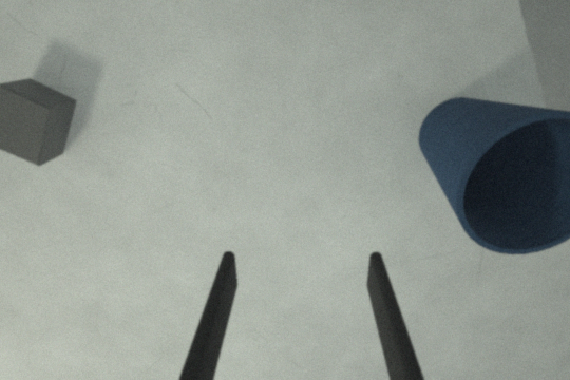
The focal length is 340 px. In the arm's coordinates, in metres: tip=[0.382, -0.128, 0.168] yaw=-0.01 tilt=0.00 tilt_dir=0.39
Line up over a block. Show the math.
Block: pixel (32, 120)
Going straight down, the gripper lands at: (302, 162)
Offset right in the image: about -0.159 m
Offset up in the image: about 0.034 m
Image right, in the arm's axes = (cos(yaw), sin(yaw)) = (cos(-0.01), sin(-0.01)) = (1.000, -0.010)
Image up, in the arm's axes = (-sin(yaw), cos(yaw)) = (0.010, 1.000)
Move = offset right * image right + offset up * image up = -0.159 * (1.000, -0.010) + 0.034 * (0.010, 1.000) = (-0.159, 0.036) m
Goal = tip + move = (0.382, -0.128) + (-0.159, 0.036) = (0.223, -0.092) m
Distance to move = sqrt((-0.159)^2 + 0.036^2) = 0.163 m
Lined up before the move (within 0.02 m)? 0.163 >= 0.02, so no
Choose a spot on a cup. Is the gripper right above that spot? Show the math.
Cup: pixel (519, 171)
Going straight down, the gripper lands at: (302, 162)
Offset right in the image: about 0.127 m
Offset up in the image: about 0.011 m (measured in the arm's xy plane; from this camera angle, the point appears below the landing spot)
Image right, in the arm's axes = (cos(yaw), sin(yaw)) = (cos(-0.01), sin(-0.01)) = (1.000, -0.010)
Image up, in the arm's axes = (-sin(yaw), cos(yaw)) = (0.010, 1.000)
Move = offset right * image right + offset up * image up = 0.127 * (1.000, -0.010) + 0.011 * (0.010, 1.000) = (0.127, 0.010) m
Goal = tip + move = (0.382, -0.128) + (0.127, 0.010) = (0.509, -0.118) m
Distance to move = sqrt(0.127^2 + 0.010^2) = 0.127 m
Lined up (within 0.02 m)? 0.127 >= 0.02, so no
